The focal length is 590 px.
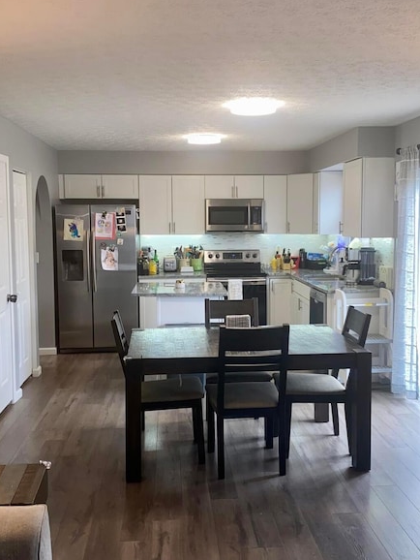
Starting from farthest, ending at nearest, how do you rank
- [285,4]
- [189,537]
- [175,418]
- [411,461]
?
[175,418] > [411,461] > [189,537] > [285,4]

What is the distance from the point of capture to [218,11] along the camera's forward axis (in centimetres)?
242

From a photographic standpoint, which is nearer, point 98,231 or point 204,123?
point 204,123

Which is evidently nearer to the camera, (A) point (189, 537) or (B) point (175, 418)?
(A) point (189, 537)

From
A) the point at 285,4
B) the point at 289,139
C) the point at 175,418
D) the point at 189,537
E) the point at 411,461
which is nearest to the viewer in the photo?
the point at 285,4

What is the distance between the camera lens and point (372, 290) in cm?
564

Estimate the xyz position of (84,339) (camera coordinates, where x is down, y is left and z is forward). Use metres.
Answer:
(0.71, 1.48, 7.02)

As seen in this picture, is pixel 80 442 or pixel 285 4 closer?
pixel 285 4

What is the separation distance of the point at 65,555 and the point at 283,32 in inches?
104

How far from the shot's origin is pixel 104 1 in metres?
2.32

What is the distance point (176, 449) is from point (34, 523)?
2.28 m

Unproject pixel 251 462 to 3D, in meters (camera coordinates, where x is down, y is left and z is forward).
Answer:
(1.19, -0.27, 3.82)

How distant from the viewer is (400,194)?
509cm

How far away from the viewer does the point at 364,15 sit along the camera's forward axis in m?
2.50

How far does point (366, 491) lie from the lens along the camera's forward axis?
3.39 meters

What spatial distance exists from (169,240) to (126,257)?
38.2 inches

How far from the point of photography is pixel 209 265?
25.2 ft

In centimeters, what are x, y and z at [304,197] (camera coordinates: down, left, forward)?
(-105, -119, 743)

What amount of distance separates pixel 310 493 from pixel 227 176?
4.84 metres

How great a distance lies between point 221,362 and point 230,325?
0.70m

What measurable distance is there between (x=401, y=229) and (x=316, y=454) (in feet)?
7.28

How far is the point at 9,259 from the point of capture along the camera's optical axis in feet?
16.5

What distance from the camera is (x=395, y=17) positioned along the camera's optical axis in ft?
8.28
